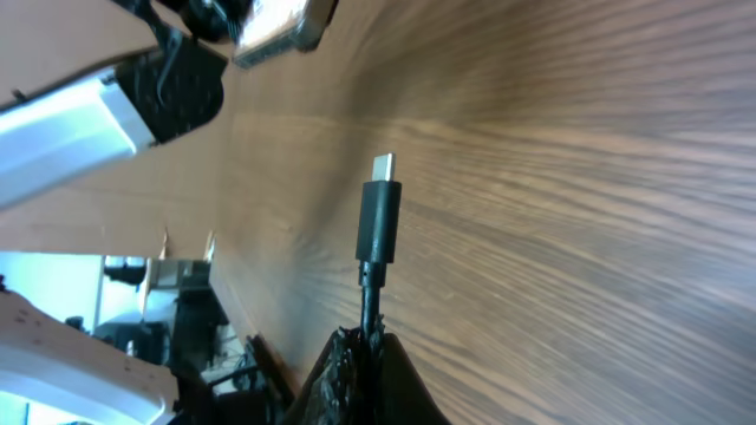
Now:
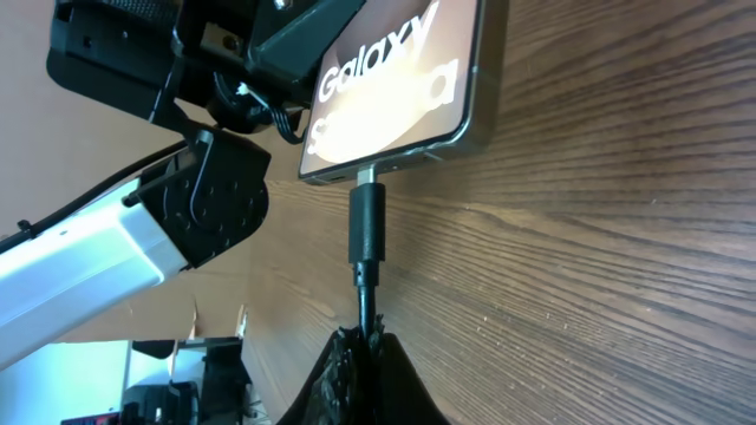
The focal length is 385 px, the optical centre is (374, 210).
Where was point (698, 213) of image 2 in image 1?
[536, 112]
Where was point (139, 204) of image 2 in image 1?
[116, 84]
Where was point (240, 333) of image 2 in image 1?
[208, 257]
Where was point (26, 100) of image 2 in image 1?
out of view
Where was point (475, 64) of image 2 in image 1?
out of view
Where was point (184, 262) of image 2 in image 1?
[153, 138]
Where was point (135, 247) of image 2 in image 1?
[112, 120]
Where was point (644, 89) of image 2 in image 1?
[518, 20]
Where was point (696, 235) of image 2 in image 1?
[533, 129]
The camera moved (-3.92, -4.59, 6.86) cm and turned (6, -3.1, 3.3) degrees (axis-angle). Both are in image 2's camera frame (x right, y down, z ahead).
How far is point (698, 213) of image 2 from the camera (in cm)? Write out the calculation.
Same point in image 1: (536, 112)
Lens distortion: small
Corrected for the turn = (536, 112) rotated by (-6, 3.1, -3.3) degrees = (552, 142)
Disparity in x = 552 − 698 = -146 px
Pixels from centre = 552 − 374 = 178 px
Depth = (focal length × move right − pixels from centre × move ahead) / disparity = (385 × (-3.92) − 178 × 6.86) / (-146) = (-1509.2 − 1221.08) / (-146) = -2730.28 / (-146) = 18.7 cm
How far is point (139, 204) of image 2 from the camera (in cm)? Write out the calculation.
Same point in image 1: (116, 84)
Lens distortion: small
Corrected for the turn = (116, 84) rotated by (-6, 3.1, -3.3) degrees = (146, 144)
Disparity in y = 144 − 204 = -60 px
Pixels from centre = 144 − 210 = -66 px
Depth = (focal length × move down − pixels from centre × move ahead) / disparity = (385 × (-4.59) − (-66) × 6.86) / (-60) = (-1767.15 − (-452.76)) / (-60) = -1314.39 / (-60) = 21.9 cm
